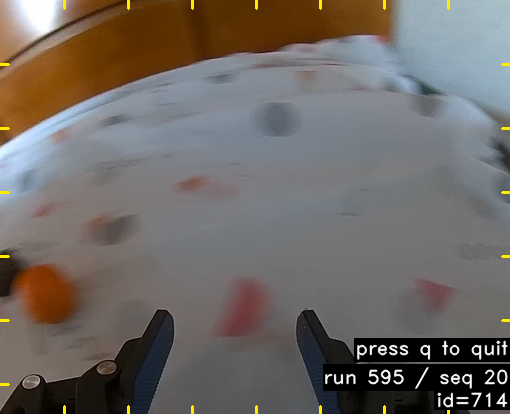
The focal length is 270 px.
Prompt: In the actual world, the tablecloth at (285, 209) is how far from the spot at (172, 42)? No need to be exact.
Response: 334 millimeters

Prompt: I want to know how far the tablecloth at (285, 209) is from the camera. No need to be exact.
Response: 180 millimeters

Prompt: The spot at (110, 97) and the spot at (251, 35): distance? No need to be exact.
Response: 238 millimeters

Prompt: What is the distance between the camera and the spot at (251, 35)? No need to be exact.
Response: 368 millimeters

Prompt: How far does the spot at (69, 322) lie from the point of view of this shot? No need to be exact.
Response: 131 millimeters

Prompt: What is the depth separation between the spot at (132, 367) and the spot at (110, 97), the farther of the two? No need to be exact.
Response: 279 millimeters

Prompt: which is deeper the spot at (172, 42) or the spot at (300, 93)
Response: the spot at (172, 42)

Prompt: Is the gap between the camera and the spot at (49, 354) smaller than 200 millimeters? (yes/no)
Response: yes

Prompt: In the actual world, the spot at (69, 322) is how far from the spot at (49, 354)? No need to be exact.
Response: 28 millimeters

